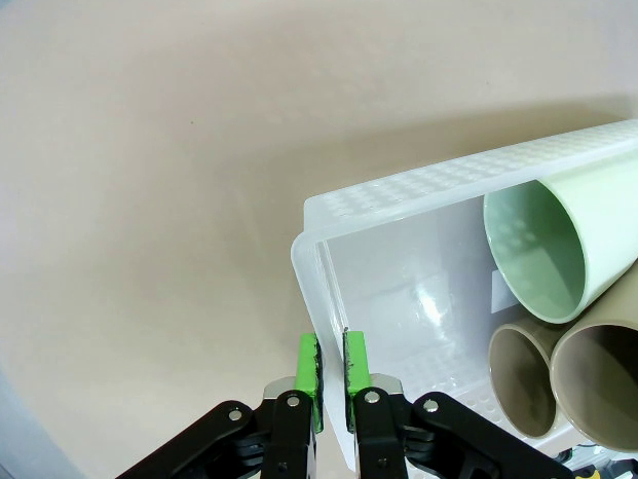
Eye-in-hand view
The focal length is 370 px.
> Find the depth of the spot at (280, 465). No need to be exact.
Roughly 77mm.
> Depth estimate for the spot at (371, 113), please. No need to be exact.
211mm, roughly.
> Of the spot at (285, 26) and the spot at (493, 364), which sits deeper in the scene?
The more distant is the spot at (493, 364).
